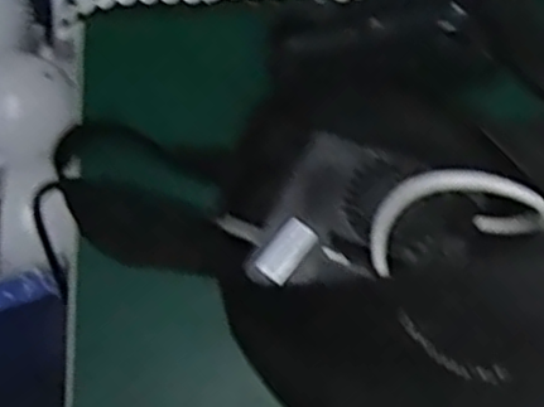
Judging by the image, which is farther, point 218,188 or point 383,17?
point 383,17

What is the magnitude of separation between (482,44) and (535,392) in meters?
0.17

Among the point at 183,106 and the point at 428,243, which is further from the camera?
the point at 183,106

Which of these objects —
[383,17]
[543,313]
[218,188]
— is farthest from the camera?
[383,17]

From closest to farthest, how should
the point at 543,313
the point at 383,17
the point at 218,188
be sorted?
the point at 543,313 < the point at 218,188 < the point at 383,17

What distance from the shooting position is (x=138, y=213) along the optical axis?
0.38 meters

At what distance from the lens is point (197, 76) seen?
40.3 cm

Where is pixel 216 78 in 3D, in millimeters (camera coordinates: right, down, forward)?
(-26, -58, 401)

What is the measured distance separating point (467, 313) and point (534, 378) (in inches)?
1.30

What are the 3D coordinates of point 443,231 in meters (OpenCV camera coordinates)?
(0.066, 0.011, 0.332)

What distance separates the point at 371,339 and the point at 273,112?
0.11 meters

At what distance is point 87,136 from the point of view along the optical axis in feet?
1.29

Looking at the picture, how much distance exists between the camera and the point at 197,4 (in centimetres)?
43.7

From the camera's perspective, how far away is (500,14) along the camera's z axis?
1.363 feet

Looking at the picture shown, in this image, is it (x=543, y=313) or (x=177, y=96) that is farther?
(x=177, y=96)

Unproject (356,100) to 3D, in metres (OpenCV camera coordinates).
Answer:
(0.038, -0.046, 0.383)

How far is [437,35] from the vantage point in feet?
1.35

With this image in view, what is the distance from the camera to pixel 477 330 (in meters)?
0.32

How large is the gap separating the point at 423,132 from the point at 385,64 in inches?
1.83

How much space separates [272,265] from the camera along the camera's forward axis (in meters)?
0.34

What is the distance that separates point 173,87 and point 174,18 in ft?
0.16

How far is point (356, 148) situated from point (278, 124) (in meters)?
0.04

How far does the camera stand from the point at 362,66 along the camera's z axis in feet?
1.31
